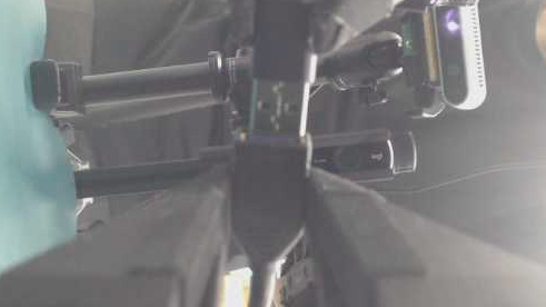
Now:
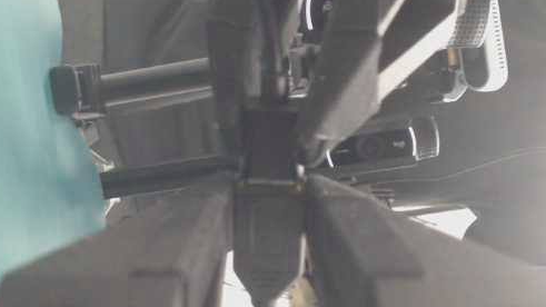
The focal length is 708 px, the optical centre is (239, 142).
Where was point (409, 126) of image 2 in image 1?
[388, 139]
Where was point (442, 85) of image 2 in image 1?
[421, 101]
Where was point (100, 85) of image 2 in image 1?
[81, 85]
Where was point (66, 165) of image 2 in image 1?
[42, 162]
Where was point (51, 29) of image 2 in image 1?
[36, 28]
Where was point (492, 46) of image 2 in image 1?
[470, 65]
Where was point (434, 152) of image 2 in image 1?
[411, 167]
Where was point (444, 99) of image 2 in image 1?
[423, 114]
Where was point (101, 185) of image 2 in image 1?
[75, 184]
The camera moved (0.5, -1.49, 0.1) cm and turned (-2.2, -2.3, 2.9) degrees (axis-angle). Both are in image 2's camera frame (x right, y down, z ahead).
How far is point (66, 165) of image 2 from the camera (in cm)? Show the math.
Match in image 1: (42, 162)
Lens distortion: small
Without the rotation = (42, 162) rotated by (2.2, 2.3, -2.9) degrees = (73, 144)
Parallax in y = 144 − 165 = -21 px
Pixels from centre = 144 − 142 = 2 px
Depth = (focal length × move down − pixels from centre × move ahead) / parallax = (708 × (-1.49) − 2 × 0.1) / (-21) = (-1054.92 − 0.2) / (-21) = -1055.12 / (-21) = 50.2 cm
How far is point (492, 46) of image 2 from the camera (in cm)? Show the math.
Match in image 1: (470, 65)
Lens distortion: small
Without the rotation = (470, 65) rotated by (2.2, 2.3, -2.9) degrees = (498, 24)
Parallax in y = 24 − 46 = -22 px
Pixels from centre = 24 − 142 = -118 px
Depth = (focal length × move down − pixels from centre × move ahead) / parallax = (708 × (-1.49) − (-118) × 0.1) / (-22) = (-1054.92 − (-11.8)) / (-22) = -1043.12 / (-22) = 47.4 cm
